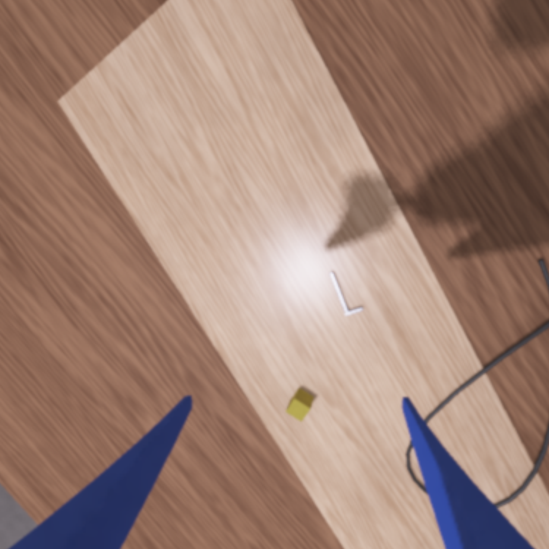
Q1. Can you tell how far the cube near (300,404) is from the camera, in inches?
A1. It's roughly 10.9 inches from the lens.

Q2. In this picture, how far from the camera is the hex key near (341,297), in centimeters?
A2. The camera is 25.4 centimeters from the hex key near (341,297).

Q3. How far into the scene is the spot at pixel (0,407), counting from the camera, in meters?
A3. Approximately 0.428 meters.

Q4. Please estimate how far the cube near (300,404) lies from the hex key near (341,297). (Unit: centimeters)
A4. It comes to 10.3 centimeters.

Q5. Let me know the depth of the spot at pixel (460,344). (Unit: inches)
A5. Roughly 9.3 inches.

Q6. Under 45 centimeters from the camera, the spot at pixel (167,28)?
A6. yep

